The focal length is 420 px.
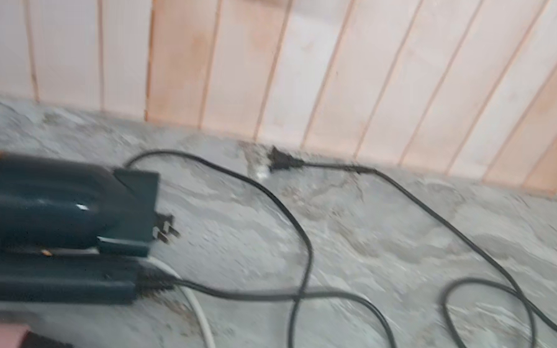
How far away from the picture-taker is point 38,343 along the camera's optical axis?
10.68 inches

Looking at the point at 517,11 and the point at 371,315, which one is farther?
the point at 517,11

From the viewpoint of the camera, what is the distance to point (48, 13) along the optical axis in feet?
1.390

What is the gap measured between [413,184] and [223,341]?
1.014 ft

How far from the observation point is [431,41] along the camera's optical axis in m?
0.475

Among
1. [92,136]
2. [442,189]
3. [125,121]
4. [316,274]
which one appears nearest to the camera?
[316,274]

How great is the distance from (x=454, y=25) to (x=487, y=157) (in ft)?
0.670

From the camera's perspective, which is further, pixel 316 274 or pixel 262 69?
pixel 262 69

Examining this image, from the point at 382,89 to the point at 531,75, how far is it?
19.0cm

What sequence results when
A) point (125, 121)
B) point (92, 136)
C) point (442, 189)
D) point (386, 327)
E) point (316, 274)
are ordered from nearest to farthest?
point (386, 327) < point (316, 274) < point (92, 136) < point (125, 121) < point (442, 189)

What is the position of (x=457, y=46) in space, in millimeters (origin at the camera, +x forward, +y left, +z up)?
(480, -210, 140)

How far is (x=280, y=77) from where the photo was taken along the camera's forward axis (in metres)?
0.486

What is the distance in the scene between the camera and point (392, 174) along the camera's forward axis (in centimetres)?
52.3

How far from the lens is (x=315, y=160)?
0.505 m

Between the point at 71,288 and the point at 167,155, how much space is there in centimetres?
17.8

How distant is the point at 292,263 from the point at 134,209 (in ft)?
0.484

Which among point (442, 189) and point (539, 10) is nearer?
point (539, 10)

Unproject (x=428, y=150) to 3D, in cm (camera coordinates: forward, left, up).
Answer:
(56.8, -20.7, 3.0)

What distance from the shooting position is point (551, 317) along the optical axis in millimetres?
429

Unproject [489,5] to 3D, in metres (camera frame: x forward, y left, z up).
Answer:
(0.452, -0.235, 0.174)

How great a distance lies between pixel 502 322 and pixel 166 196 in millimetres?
349

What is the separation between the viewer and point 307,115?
519 mm

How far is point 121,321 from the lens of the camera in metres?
0.317
